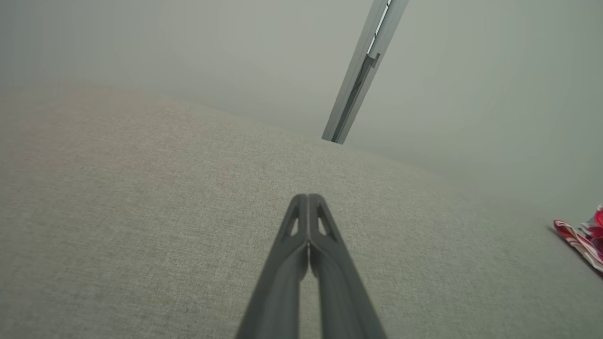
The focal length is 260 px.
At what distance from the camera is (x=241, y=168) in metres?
0.285

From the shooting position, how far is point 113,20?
0.587 metres

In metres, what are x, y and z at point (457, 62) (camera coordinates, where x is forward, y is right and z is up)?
(0.637, 0.390, 0.269)

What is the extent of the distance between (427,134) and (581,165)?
54.9cm

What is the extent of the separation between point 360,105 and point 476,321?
1.889 feet

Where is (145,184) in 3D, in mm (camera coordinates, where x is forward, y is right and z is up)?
(227, -134, -13)

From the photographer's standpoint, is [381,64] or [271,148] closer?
[271,148]

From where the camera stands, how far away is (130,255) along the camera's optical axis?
6.71 inches

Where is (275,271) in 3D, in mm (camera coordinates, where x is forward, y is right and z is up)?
(67, -7, -27)

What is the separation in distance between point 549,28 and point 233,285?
874 mm

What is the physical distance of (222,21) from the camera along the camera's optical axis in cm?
59.3

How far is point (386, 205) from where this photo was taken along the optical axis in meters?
0.302

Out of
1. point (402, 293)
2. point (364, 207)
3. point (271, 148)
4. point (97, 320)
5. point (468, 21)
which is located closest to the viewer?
point (97, 320)

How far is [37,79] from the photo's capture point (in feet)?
2.134

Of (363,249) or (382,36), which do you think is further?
(382,36)

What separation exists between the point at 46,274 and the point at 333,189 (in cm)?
24.6

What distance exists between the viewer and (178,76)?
650 millimetres

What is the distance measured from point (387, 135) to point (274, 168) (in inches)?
20.56

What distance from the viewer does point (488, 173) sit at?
30.90 inches

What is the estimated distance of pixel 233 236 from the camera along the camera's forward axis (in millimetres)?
205

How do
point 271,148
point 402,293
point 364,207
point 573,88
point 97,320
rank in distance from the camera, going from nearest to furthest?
point 97,320 → point 402,293 → point 364,207 → point 271,148 → point 573,88

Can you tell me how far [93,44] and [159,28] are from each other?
0.540 ft

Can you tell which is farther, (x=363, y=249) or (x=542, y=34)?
(x=542, y=34)
